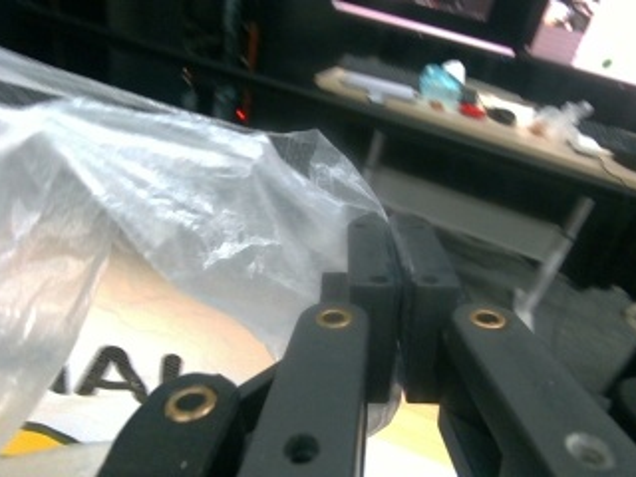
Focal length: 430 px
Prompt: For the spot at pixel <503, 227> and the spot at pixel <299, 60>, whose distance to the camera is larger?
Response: The spot at pixel <299, 60>.

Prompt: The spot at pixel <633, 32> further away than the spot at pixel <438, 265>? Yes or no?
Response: Yes.

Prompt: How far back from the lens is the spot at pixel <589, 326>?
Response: 1.65 meters.

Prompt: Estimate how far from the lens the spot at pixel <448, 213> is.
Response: 1.63 meters.

